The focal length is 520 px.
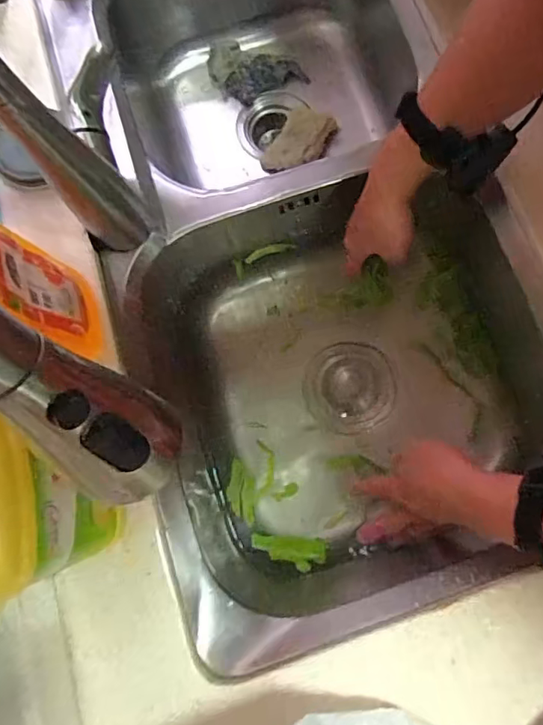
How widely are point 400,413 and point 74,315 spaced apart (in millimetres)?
379

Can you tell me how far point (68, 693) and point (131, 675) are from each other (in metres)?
0.04

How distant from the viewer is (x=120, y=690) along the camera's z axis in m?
0.44

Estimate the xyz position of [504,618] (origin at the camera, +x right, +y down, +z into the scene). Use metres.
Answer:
(0.182, 0.193, 0.414)

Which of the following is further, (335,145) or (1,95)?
(335,145)

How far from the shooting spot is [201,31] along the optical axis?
0.68 meters

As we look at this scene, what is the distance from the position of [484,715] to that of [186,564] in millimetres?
256

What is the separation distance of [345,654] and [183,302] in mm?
386

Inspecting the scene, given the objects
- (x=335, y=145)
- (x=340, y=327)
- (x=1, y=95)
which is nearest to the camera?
(x=1, y=95)

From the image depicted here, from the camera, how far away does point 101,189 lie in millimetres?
431

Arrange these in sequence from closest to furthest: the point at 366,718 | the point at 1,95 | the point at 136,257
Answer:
1. the point at 1,95
2. the point at 366,718
3. the point at 136,257

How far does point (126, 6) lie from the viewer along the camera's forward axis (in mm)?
611

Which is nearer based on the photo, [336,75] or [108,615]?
[108,615]

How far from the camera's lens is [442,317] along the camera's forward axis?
62.1 centimetres

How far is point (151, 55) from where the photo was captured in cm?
68.5

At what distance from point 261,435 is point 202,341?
0.434 feet

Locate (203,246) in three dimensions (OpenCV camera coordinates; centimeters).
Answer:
(-7.5, -13.7, 59.6)

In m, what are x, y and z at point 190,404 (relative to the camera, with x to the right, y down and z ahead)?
(-0.090, 0.042, 0.633)

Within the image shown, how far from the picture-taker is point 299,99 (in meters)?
0.70

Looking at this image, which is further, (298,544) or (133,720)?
(298,544)

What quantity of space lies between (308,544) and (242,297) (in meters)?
0.29

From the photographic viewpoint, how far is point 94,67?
419 millimetres

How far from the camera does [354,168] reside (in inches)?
19.82
